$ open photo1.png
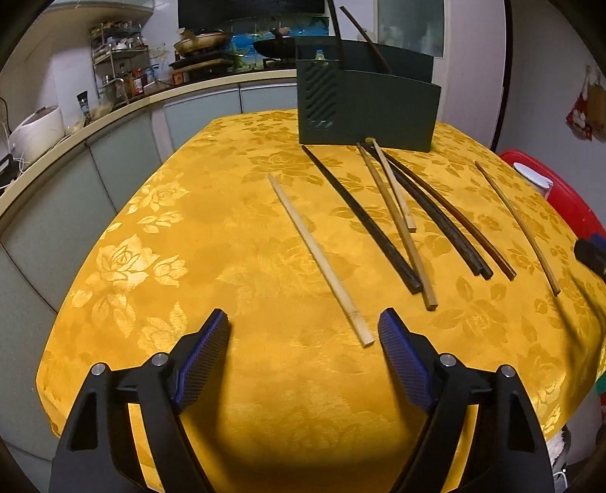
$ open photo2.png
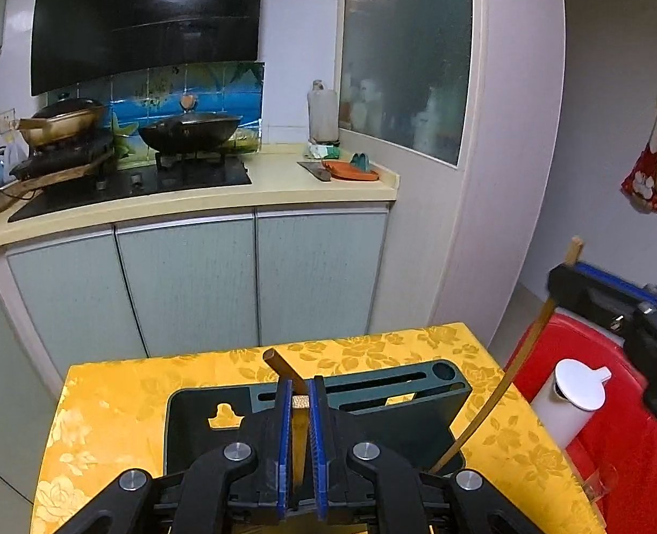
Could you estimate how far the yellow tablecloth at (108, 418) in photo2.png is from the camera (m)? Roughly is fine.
0.31
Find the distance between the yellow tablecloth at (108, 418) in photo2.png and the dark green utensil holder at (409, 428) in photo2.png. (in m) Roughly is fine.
0.35
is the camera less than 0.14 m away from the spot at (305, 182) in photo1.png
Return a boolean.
false
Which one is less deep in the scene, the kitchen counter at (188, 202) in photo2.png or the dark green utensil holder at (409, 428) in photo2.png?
dark green utensil holder
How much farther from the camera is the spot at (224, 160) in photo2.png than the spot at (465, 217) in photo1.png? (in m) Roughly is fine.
0.85
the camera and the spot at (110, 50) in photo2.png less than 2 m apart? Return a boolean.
true
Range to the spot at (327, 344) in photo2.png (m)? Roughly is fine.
0.48
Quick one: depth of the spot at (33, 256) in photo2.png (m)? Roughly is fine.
0.62
